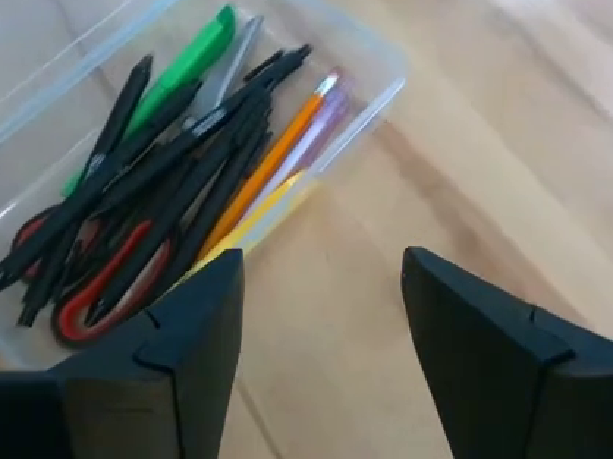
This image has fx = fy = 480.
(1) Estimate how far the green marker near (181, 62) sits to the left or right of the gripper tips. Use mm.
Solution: About 68 mm to the left, I think.
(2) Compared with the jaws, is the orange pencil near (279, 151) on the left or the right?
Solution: From what I can see, left.
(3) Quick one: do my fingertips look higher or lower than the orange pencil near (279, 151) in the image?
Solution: The fingertips are lower in the image.
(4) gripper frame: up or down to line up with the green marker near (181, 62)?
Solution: Go up.
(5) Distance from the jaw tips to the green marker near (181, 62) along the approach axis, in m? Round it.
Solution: Something like 0.17 m.
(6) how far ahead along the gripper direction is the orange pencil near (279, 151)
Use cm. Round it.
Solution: 14 cm along the approach axis.
